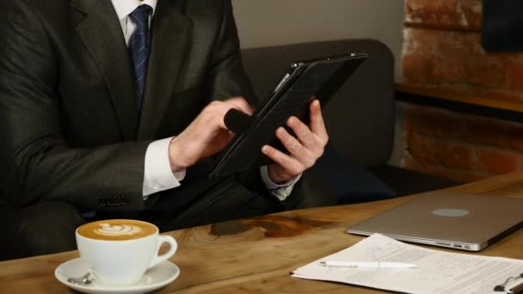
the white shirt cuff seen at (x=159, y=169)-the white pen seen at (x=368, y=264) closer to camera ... the white pen
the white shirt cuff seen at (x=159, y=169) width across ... 0.08 meters
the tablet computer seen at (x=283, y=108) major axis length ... 0.27 meters
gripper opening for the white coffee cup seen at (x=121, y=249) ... 0.08 meters
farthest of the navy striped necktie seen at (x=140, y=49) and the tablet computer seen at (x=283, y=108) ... the navy striped necktie
